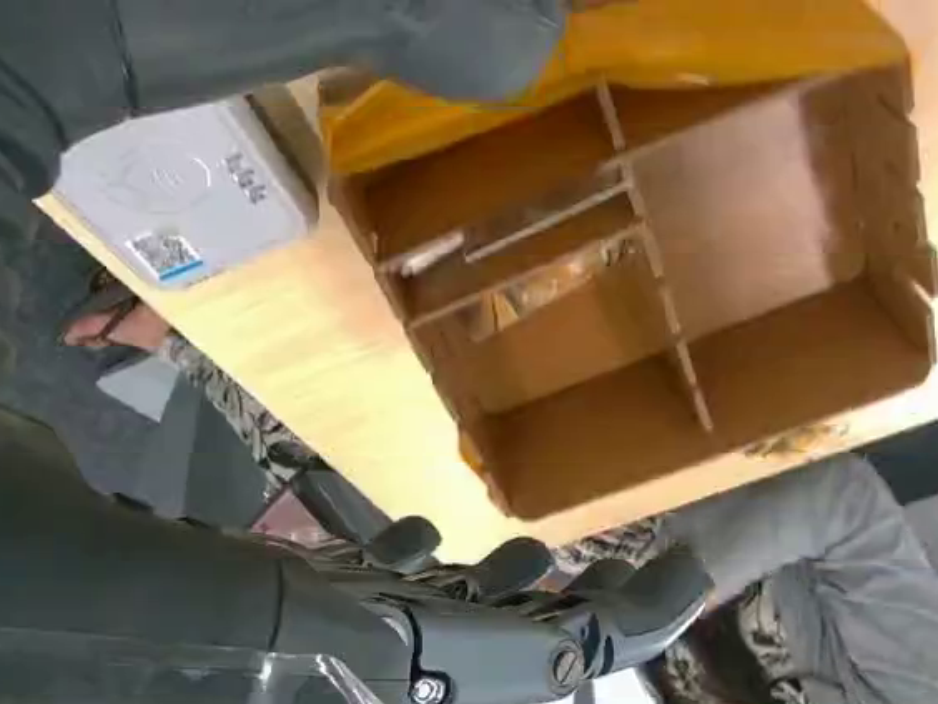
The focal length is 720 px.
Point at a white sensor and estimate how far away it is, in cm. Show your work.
Position in the image: (187, 187)
Opposite edges: (94, 233), (276, 150)
Size in the image = √((276 - 94)² + (233 - 150)²) = 200 px
Real size ≈ 8.3 cm
Distance = focal length × real size / size in the image = 720 × 8.3 / 200 = 29.9 cm
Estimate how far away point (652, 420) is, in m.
0.331
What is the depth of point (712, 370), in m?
0.333
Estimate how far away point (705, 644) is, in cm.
78.6
